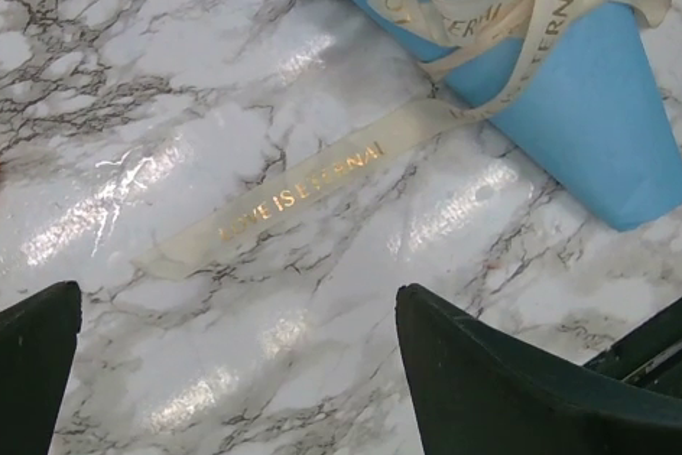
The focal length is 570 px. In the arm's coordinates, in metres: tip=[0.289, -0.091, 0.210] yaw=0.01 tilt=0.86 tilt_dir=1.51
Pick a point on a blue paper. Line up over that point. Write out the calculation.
Blue paper: at (588, 119)
Going straight down, the gripper lands at: (221, 250)
Gap right in the image ≈ 0.203 m
Gap up in the image ≈ 0.075 m
Image right, in the arm's axes = (cos(yaw), sin(yaw)) = (cos(0.01), sin(0.01)) = (1.000, 0.010)
Image up, in the arm's axes = (-sin(yaw), cos(yaw)) = (-0.010, 1.000)
Move = gap right × image right + gap up × image up = 0.203 × (1.000, 0.010) + 0.075 × (-0.010, 1.000) = (0.202, 0.077) m
Target = tip + move = (0.289, -0.091) + (0.202, 0.077) = (0.491, -0.014) m
Distance to move = √(0.202² + 0.077²) = 0.216 m
Already lined up (within 0.02 m)? 0.216 ≥ 0.02, so no
